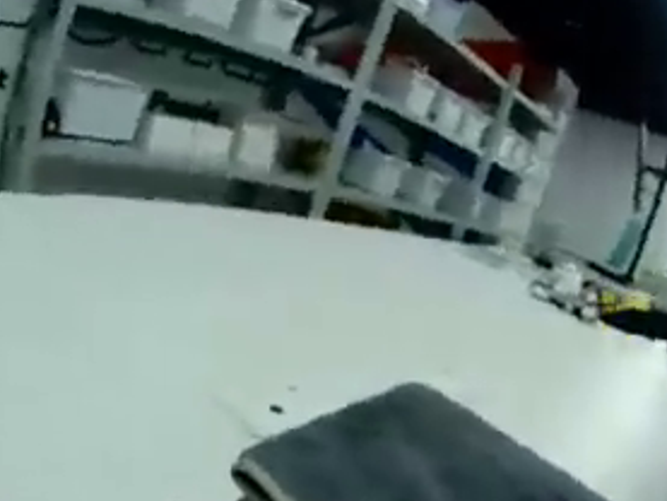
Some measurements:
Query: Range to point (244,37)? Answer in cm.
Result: roughly 200.5 cm
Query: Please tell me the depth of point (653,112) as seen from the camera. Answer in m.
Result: roughly 4.778 m
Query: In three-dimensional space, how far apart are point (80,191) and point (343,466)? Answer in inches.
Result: roughly 96.9 in
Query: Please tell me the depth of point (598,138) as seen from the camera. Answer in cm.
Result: roughly 543.4 cm
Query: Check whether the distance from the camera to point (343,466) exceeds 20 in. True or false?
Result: false
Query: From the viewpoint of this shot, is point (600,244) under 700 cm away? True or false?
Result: true
